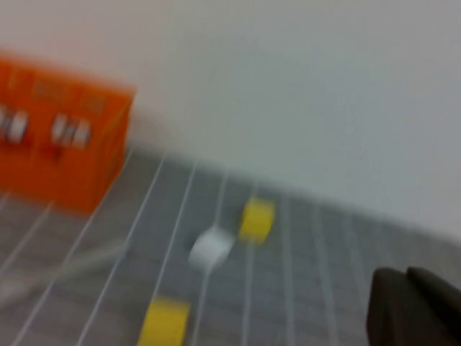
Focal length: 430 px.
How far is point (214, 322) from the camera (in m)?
0.426
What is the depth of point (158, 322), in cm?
36.8
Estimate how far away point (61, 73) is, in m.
0.526
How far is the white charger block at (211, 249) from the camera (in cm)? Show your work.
Actual span ≈ 4.1 cm
Edges: (195, 241), (226, 257)
Span in the image = sqrt((226 - 195)^2 + (257 - 241)^2) = 35 px
Distance from the camera = focal length * actual span / span in the image = 430 * 4.1 / 35 = 50.4 cm
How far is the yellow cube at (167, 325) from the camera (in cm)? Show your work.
Actual span ≈ 3.5 cm
Edges: (144, 320), (185, 329)
Span in the image = sqrt((185 - 144)^2 + (329 - 320)^2) = 42 px
Distance from the camera = focal length * actual span / span in the image = 430 * 3.5 / 42 = 35.8 cm
